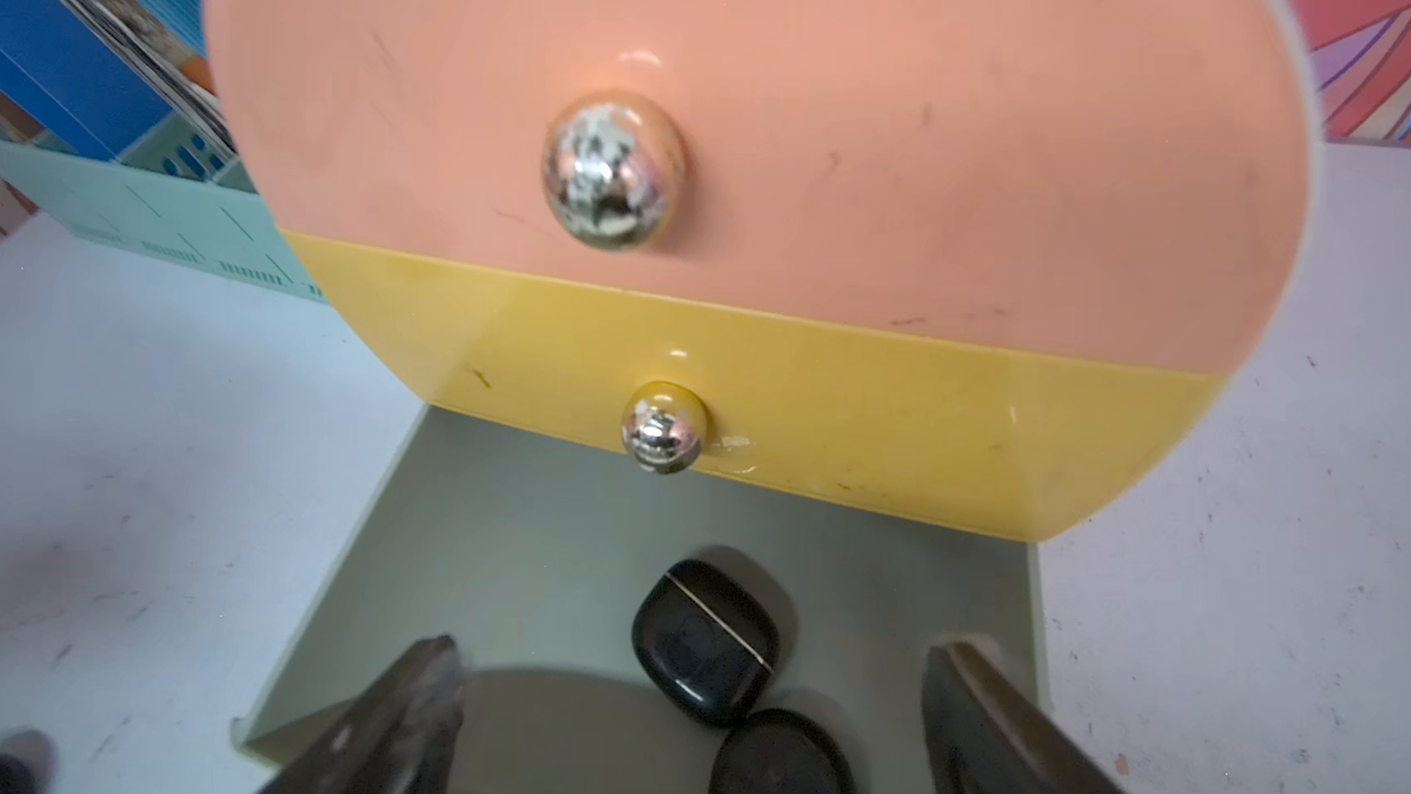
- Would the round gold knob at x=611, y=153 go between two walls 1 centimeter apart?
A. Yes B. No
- B. No
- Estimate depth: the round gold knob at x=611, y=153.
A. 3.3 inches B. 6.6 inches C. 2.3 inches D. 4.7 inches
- A. 3.3 inches
